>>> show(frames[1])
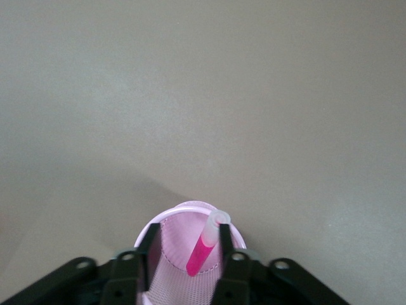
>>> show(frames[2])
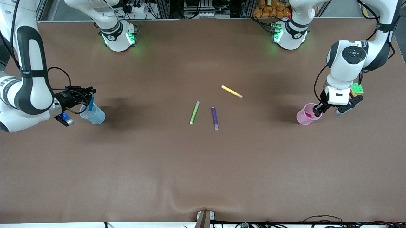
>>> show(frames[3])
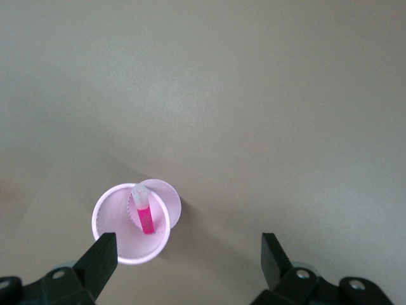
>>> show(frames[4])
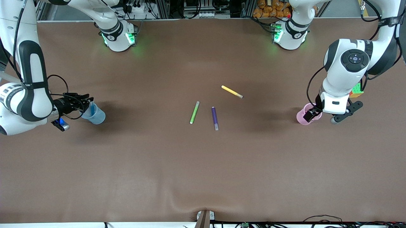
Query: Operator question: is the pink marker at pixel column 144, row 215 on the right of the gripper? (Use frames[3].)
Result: no
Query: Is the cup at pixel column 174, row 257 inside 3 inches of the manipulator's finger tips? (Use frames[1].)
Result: no
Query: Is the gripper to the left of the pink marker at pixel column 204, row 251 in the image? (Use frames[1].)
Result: yes
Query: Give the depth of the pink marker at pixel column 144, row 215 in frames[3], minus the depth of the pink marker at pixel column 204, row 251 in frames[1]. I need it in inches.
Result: 4.1
